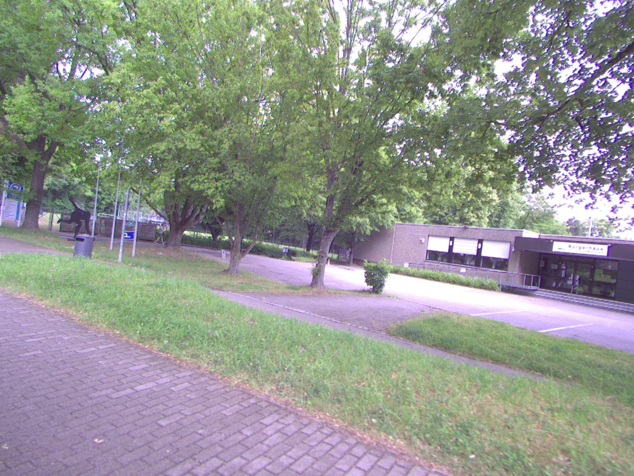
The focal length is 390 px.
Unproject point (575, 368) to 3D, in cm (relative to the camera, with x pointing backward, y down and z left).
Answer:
(-844, 277, -574)

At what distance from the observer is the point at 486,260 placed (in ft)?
117

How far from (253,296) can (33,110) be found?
1107 cm

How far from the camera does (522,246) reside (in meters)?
26.7

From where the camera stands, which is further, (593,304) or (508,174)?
(593,304)

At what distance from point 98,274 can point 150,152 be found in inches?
357

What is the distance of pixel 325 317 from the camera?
11.1 m

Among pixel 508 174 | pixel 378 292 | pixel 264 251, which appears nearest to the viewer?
pixel 508 174

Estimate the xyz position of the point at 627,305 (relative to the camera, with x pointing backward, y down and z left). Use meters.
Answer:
(-22.13, 3.76, -18.00)

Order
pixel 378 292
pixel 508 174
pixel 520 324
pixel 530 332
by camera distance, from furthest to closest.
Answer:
pixel 378 292 > pixel 520 324 > pixel 530 332 > pixel 508 174

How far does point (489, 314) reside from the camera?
51.2ft

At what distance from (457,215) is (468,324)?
50.7 m

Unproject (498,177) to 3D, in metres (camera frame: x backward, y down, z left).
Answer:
(-9.94, -1.48, -4.66)

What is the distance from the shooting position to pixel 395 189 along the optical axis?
1267 cm

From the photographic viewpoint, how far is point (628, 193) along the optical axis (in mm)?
8680

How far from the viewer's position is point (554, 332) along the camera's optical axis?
13.1 meters

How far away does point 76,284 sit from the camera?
626cm

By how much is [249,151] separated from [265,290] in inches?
272

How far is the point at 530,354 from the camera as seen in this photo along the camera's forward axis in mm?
9175

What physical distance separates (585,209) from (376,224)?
3020 centimetres

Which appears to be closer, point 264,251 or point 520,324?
point 520,324

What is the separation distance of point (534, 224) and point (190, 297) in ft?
247

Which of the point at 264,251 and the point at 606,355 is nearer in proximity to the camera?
the point at 606,355
